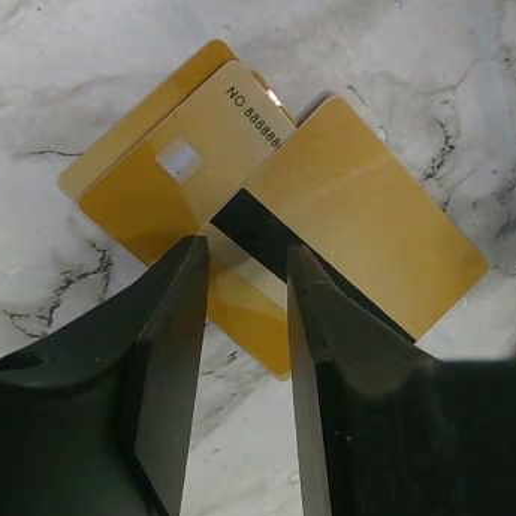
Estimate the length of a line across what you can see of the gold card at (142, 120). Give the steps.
True span ≈ 5.4 cm
Edges: (63, 191), (226, 46)
Span in the image = √((226 - 63)² + (191 - 46)²) = 218 px
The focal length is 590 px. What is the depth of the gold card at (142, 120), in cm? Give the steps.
Depth = focal length · true span / span in the image = 590 · 5.4 / 218 = 14.6 cm
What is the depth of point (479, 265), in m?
0.19
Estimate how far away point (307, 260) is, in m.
0.13
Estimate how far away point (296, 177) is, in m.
0.16
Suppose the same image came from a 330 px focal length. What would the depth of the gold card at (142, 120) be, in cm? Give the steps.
Depth = focal length · true span / span in the image = 330 · 5.4 / 218 = 8.2 cm
